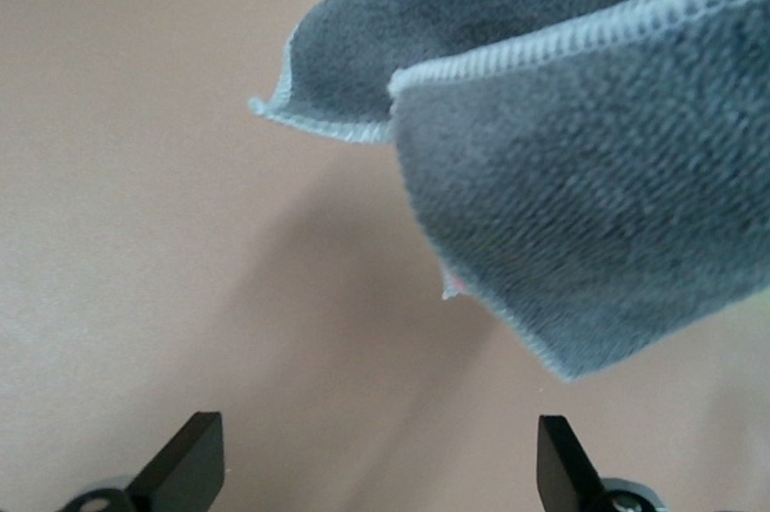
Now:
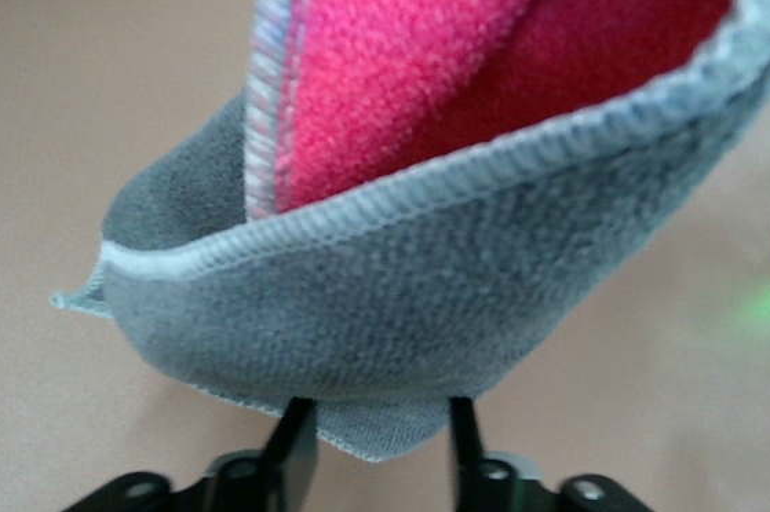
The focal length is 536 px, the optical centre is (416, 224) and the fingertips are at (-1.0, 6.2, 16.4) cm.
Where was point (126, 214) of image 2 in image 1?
[346, 16]
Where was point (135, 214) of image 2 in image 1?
[361, 15]
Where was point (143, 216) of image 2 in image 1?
[374, 17]
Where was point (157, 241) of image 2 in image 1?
[388, 46]
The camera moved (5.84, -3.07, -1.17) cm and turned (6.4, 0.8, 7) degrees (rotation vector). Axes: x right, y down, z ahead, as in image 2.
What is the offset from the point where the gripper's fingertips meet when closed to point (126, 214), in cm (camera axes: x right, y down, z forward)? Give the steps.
Same point in image 1: (346, 16)
Lens distortion: small
Without the rotation = (346, 16) rotated by (-6.4, -0.8, -7) degrees = (320, 92)
Disparity in x = 320 - 126 = 194 px
Pixels from centre = 320 - 416 = -96 px
Depth = (focal length * move right - pixels from centre * move ahead) / disparity = (536 * 5.84 - (-96) * (-1.17)) / 194 = (3130.24 - 112.32) / 194 = 3017.92 / 194 = 15.6 cm
Right of the camera = (x - centre x) * depth / focal length = (126 - 416) * 15.6 / 536 = -8.4 cm
Down from the camera = (y - centre y) * depth / focal length = (214 - 224) * 15.6 / 536 = -0.3 cm
Offset = (right, down, depth) - fingertips = (-8.4, -0.3, 15.6) - (-1.0, 6.2, 16.4) = (-7.4, -6.5, -0.8) cm
Between the fingers? no
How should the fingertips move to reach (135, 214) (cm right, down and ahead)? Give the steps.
Same point in image 1: (361, 15)
Lens distortion: small
Without the rotation = (361, 15) rotated by (-6.4, -0.8, -7) degrees = (335, 89)
Disparity in x = 335 - 135 = 200 px
Pixels from centre = 335 - 416 = -81 px
Depth = (focal length * move right - pixels from centre * move ahead) / disparity = (536 * 5.84 - (-81) * (-1.17)) / 200 = (3130.24 - 94.77) / 200 = 3035.47 / 200 = 15.2 cm
Right of the camera = (x - centre x) * depth / focal length = (135 - 416) * 15.2 / 536 = -8.0 cm
Down from the camera = (y - centre y) * depth / focal length = (214 - 224) * 15.2 / 536 = -0.3 cm
Offset = (right, down, depth) - fingertips = (-8.0, -0.3, 15.2) - (-1.0, 6.2, 16.4) = (-7.0, -6.5, -1.2) cm
Between the fingers? no
